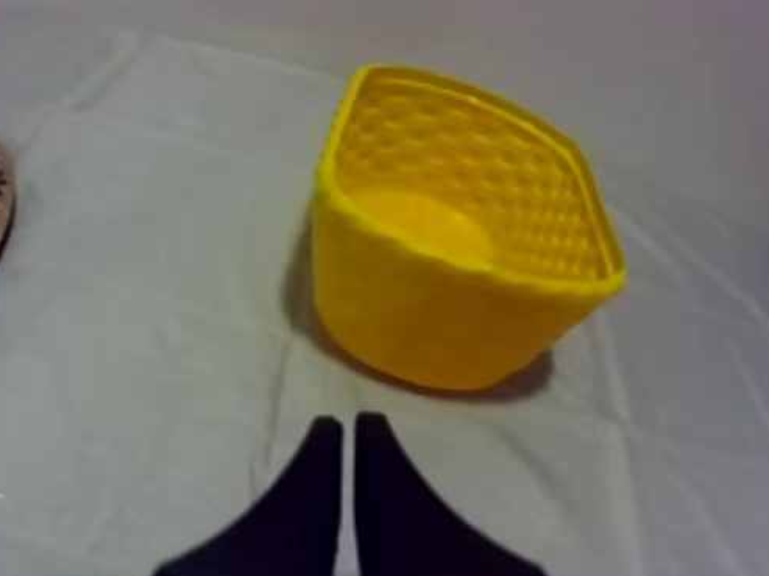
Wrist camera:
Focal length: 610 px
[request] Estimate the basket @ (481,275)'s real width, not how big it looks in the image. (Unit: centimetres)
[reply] 15.7 centimeters.
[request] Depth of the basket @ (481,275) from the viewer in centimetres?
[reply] 27.2 centimeters.
